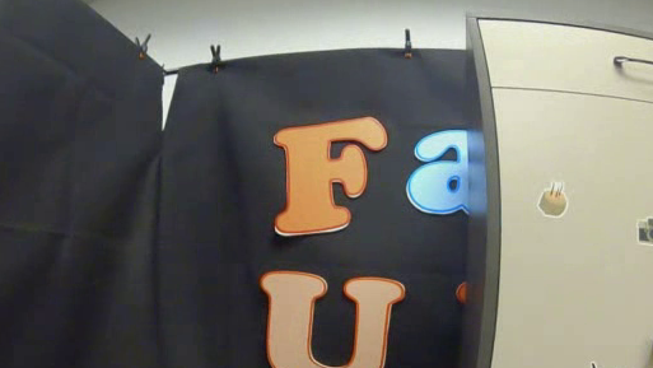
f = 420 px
- How far back is the spot at pixel (281, 112) relative to the spot at pixel (66, 22), as seen by the camera?
(1) 414 mm
(2) 226 mm
- 1
- How far back is the spot at pixel (7, 171) relative to the spot at pixel (525, 299), as seen by the camera?
(1) 443 mm
(2) 100 mm
(3) 164 mm
(4) 269 mm
- 3
- How far back is the spot at pixel (152, 96) relative to the spot at pixel (68, 194), as seen by the camera?
(1) 255 mm
(2) 422 mm
(3) 154 mm
(4) 93 mm
- 2
